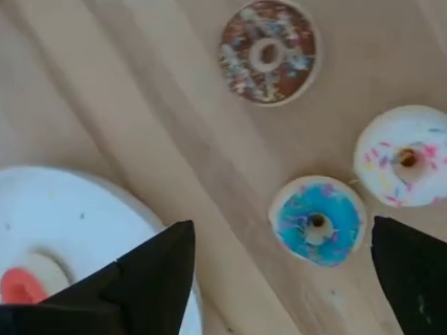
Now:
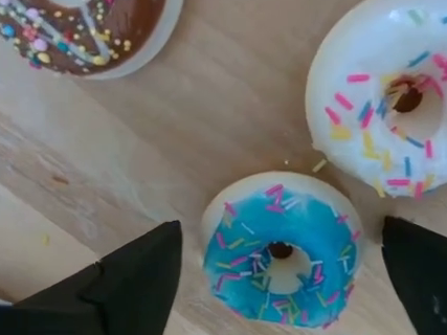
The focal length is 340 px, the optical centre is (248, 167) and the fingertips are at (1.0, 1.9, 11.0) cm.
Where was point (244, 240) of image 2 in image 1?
[304, 206]
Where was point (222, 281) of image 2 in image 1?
[284, 225]
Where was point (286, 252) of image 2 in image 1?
[320, 222]
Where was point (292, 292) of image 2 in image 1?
[317, 244]
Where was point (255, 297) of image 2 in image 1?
[297, 240]
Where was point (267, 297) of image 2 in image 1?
[303, 242]
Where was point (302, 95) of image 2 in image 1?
[355, 142]
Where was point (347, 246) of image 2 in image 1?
[355, 226]
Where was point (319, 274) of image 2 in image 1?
[336, 237]
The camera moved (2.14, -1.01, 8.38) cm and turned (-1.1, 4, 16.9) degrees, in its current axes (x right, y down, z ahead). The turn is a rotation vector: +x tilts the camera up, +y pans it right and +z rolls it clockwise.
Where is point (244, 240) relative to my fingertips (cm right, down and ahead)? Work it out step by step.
Match in image 1: (304, 206)
Lens distortion: small
Without the rotation = (304, 206) rotated by (1.1, -4, -16.9) degrees = (288, 185)
Shift in y = 185 - 240 = -55 px
Pixels from centre = 185 - 167 = 18 px
Depth = (focal length · move down - pixels from centre · move ahead) / shift = (340 · (-1.01) - 18 · 8.38) / (-55) = (-343.4 - 150.84) / (-55) = -494.24 / (-55) = 9.0 cm
Right of the camera = (x - centre x) · depth / focal length = (244 - 248) · 9.0 / 340 = -0.1 cm
Down from the camera = (y - centre y) · depth / focal length = (240 - 167) · 9.0 / 340 = 1.9 cm
From the fingertips = (right, down, depth) - fingertips = (-0.1, 1.9, 9.0) - (1.0, 1.9, 11.0) = (-1.1, 0.0, -2.0) cm
Between the fingers? yes
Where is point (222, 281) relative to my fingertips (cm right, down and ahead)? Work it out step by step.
Match in image 1: (284, 225)
Lens distortion: small
Without the rotation = (284, 225) rotated by (1.1, -4, -16.9) degrees = (275, 209)
Shift in y = 209 - 281 = -72 px
Pixels from centre = 209 - 167 = 42 px
Depth = (focal length · move down - pixels from centre · move ahead) / shift = (340 · (-1.01) - 42 · 8.38) / (-72) = (-343.4 - 351.96) / (-72) = -695.36 / (-72) = 9.7 cm
Right of the camera = (x - centre x) · depth / focal length = (222 - 248) · 9.7 / 340 = -0.7 cm
Down from the camera = (y - centre y) · depth / focal length = (281 - 167) · 9.7 / 340 = 3.3 cm
From the fingertips = (right, down, depth) - fingertips = (-0.7, 3.3, 9.7) - (1.0, 1.9, 11.0) = (-1.7, 1.4, -1.3) cm
Between the fingers? yes
